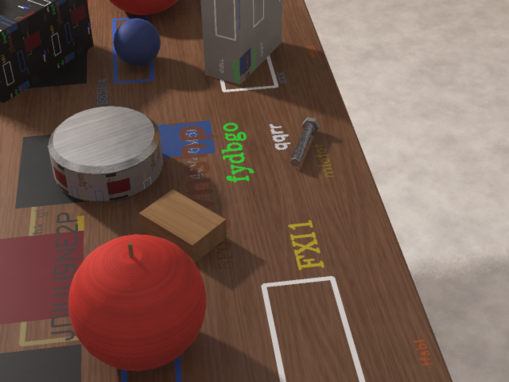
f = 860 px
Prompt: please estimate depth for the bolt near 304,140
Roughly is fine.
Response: 0.69 meters

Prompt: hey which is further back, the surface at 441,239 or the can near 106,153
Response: The surface at 441,239

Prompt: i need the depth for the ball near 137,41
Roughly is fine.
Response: 0.77 meters

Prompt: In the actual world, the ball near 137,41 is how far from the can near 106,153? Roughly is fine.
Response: 0.17 meters

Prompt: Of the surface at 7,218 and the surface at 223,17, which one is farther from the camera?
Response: The surface at 223,17

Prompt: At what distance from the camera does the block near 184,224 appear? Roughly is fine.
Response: 0.60 meters

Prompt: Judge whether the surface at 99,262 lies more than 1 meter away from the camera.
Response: No

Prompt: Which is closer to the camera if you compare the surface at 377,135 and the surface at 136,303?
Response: The surface at 136,303

